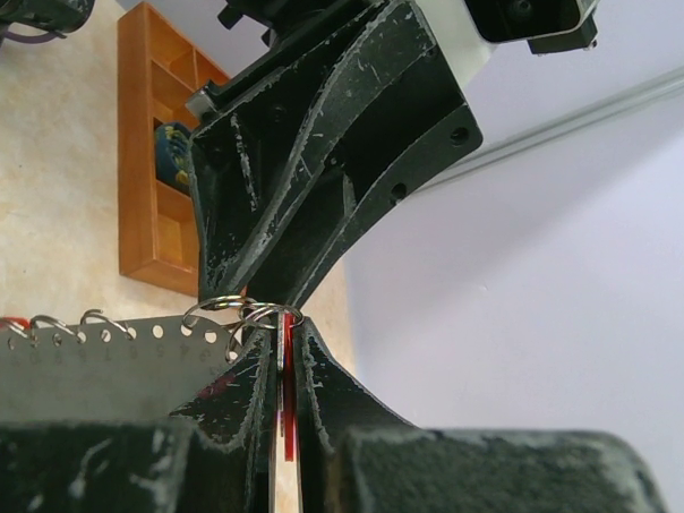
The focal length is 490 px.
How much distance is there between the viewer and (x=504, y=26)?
18.7 centimetres

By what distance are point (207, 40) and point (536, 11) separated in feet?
2.094

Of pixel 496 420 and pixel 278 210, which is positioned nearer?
pixel 278 210

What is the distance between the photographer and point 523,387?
2.601 ft

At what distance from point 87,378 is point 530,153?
956 mm

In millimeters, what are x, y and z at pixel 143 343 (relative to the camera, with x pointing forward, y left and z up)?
(157, 66, -29)

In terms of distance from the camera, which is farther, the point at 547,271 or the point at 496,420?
the point at 547,271

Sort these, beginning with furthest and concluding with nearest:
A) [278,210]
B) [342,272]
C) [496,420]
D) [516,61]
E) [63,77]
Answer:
[342,272]
[516,61]
[496,420]
[63,77]
[278,210]

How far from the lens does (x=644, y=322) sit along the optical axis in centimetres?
76.5

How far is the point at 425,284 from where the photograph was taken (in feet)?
3.106

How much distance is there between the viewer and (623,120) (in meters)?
0.919

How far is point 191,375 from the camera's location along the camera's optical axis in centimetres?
15.2

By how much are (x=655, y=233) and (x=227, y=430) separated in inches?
35.70

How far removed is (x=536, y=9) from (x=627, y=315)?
2.387 ft

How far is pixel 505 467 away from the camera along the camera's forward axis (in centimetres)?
3.3

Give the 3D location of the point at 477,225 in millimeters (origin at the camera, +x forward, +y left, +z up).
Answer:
(955, -255, 58)

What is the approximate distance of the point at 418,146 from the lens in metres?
0.191

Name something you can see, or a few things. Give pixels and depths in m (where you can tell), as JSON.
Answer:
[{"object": "flat grey metal plate", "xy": [48, 375], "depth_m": 0.168}, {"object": "red-headed key", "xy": [287, 381]}, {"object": "small silvery split ring", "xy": [217, 307]}]
